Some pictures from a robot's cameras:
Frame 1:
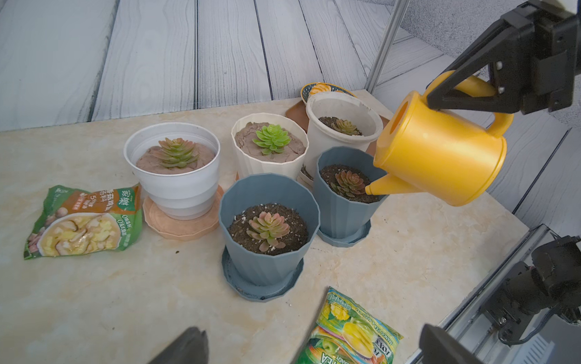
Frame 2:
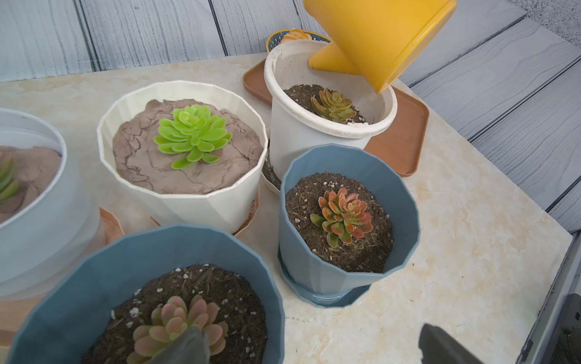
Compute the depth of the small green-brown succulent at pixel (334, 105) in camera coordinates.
30.6cm
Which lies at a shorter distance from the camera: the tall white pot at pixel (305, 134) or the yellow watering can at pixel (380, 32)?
The yellow watering can
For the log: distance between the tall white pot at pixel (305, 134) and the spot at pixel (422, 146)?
33.6cm
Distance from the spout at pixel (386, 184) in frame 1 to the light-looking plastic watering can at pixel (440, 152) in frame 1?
8.6cm
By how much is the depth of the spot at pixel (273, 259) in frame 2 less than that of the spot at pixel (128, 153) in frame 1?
5.8cm
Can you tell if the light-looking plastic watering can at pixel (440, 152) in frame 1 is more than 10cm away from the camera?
Yes
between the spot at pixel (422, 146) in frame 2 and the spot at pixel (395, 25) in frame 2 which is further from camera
The spot at pixel (422, 146) in frame 2
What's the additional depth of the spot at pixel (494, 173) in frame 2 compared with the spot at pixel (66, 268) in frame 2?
29.2cm
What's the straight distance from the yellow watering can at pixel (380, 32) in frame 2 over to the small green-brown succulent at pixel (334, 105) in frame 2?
10.8cm
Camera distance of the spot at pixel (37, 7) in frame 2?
36.6cm
